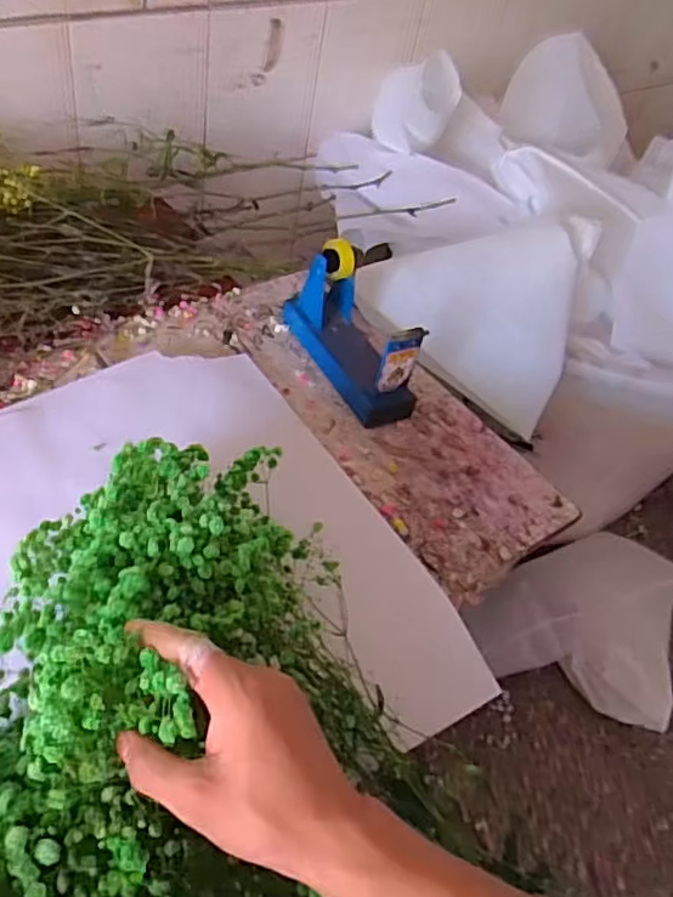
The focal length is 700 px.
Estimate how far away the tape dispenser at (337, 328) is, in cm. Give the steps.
Opposite edges: (308, 270), (415, 407)
Actual size ≈ 19.4 cm
Size in the image = √((415 − 308)² + (407 − 270)²) = 174 px
Depth = focal length × actual size / size in the image = 700 × 19.4 / 174 = 78.0 cm
